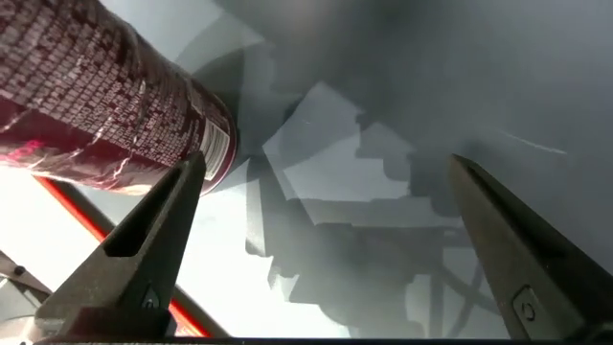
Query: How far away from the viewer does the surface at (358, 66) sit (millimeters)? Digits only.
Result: 195
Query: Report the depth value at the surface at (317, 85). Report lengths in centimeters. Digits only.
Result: 19.5
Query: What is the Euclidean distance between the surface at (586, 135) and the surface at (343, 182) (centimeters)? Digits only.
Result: 14.1
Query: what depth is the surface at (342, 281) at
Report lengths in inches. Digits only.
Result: 6.8
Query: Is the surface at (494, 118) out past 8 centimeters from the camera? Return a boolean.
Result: True
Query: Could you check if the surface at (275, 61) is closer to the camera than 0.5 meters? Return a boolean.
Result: True
